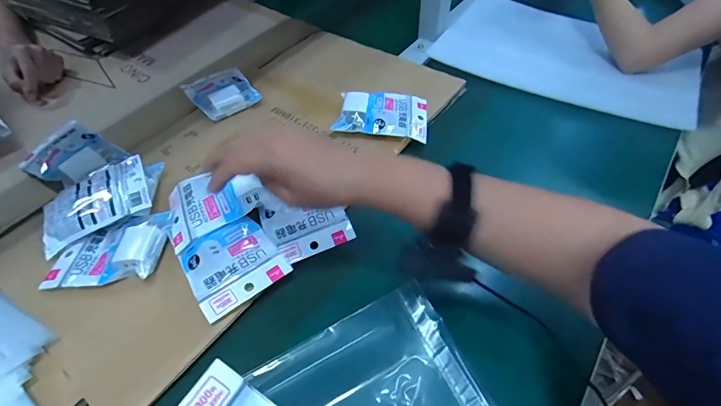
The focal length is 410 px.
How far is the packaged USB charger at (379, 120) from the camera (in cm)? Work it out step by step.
Edge pixels: (333, 123), (427, 136)
Real span ≈ 14.1 cm
Span in pixels = √((427 − 333)² + (136 − 123)²) = 95 px
Distance from the camera = focal length × real span ÷ span in pixels = 410 × 14.1 ÷ 95 = 60.9 cm
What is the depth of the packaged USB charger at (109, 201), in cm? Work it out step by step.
Edge pixels: (42, 229), (160, 173)
Real span ≈ 16.1 cm
Span in pixels = √((160 − 42)² + (229 − 173)²) = 131 px
Distance from the camera = focal length × real span ÷ span in pixels = 410 × 16.1 ÷ 131 = 50.4 cm
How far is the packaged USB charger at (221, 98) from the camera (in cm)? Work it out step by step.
Edge pixels: (181, 86), (261, 97)
Real span ≈ 13.1 cm
Span in pixels = √((261 − 181)² + (97 − 86)²) = 81 px
Distance from the camera = focal length × real span ÷ span in pixels = 410 × 13.1 ÷ 81 = 66.3 cm
